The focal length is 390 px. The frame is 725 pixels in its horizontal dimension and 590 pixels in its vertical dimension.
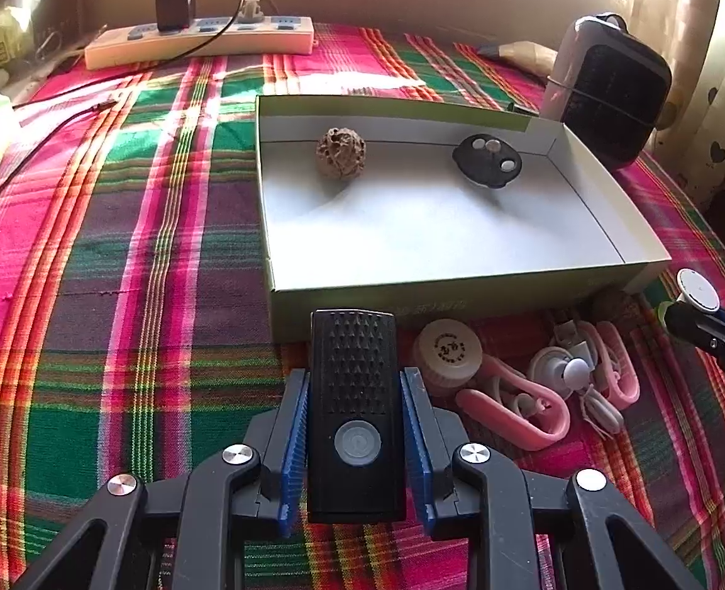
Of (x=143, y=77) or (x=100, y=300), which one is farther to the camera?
(x=143, y=77)

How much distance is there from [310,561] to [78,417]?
0.340 feet

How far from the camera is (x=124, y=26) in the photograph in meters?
0.39

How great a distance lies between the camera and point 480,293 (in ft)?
0.51

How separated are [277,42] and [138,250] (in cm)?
28.6

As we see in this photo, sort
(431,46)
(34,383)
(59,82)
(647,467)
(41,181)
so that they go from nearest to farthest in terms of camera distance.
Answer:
1. (34,383)
2. (647,467)
3. (41,181)
4. (59,82)
5. (431,46)

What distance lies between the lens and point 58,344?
132mm

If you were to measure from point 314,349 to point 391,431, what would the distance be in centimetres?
3.4

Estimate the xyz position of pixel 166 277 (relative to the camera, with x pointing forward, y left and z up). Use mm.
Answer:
(163, 90, 8)

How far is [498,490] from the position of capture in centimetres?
6.7

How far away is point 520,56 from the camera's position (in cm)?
43.4

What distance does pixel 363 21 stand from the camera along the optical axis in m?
0.48

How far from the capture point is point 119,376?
132mm

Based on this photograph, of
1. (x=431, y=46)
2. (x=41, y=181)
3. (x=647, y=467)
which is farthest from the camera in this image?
(x=431, y=46)

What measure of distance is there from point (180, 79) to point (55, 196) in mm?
174

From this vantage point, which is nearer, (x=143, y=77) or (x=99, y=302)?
(x=99, y=302)

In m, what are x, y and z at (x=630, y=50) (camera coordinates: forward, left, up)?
(0.221, -0.232, 0.204)

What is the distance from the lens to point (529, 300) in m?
0.17

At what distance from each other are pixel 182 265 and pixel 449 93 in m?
0.31

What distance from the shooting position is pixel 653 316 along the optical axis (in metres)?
0.21

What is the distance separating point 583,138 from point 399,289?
28.3 centimetres

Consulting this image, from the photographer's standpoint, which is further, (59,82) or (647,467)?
(59,82)

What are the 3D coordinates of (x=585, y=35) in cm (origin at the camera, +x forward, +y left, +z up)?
(23.0, -18.9, 21.3)
